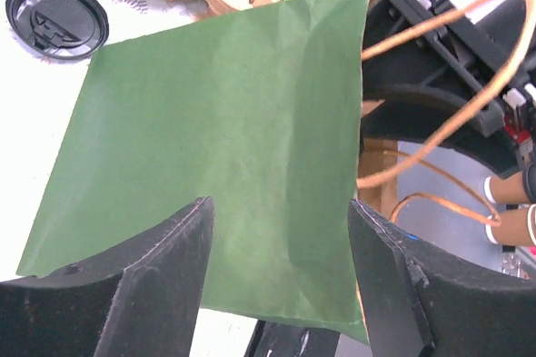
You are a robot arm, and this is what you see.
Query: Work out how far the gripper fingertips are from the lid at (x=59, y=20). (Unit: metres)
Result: It's 0.374 m.
